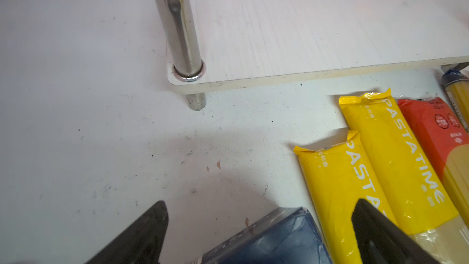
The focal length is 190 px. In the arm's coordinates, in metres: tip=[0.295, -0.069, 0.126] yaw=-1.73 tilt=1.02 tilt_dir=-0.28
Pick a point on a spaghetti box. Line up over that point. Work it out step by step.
Spaghetti box: at (280, 246)
Spot straight below the gripper: (237, 220)
Gap right in the image ≈ 0.024 m
Gap up in the image ≈ -0.016 m
Image right, in the arm's axes = (cos(yaw), sin(yaw)) = (cos(-1.73), sin(-1.73)) = (-0.159, -0.987)
Image up, in the arm's axes = (-sin(yaw), cos(yaw)) = (0.987, -0.159)
Move = gap right * image right + gap up * image up = 0.024 * (-0.159, -0.987) + (-0.016) * (0.987, -0.159) = (-0.020, -0.021) m
Target = tip + move = (0.295, -0.069) + (-0.020, -0.021) = (0.275, -0.090) m
Distance to move = sqrt((-0.020)^2 + (-0.021)^2) = 0.029 m
Lined up before moving (within 0.02 m)? 0.029 >= 0.02, so no
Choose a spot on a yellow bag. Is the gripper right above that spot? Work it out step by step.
Yellow bag: at (338, 172)
Spot straight below the gripper: (237, 220)
Gap right in the image ≈ 0.107 m
Gap up in the image ≈ 0.041 m
Image right, in the arm's axes = (cos(yaw), sin(yaw)) = (cos(-1.73), sin(-1.73)) = (-0.159, -0.987)
Image up, in the arm's axes = (-sin(yaw), cos(yaw)) = (0.987, -0.159)
Move = gap right * image right + gap up * image up = 0.107 * (-0.159, -0.987) + 0.041 * (0.987, -0.159) = (0.023, -0.112) m
Target = tip + move = (0.295, -0.069) + (0.023, -0.112) = (0.318, -0.181) m
Distance to move = sqrt(0.023^2 + (-0.112)^2) = 0.114 m
Lined up (within 0.02 m)? 0.114 >= 0.02, so no
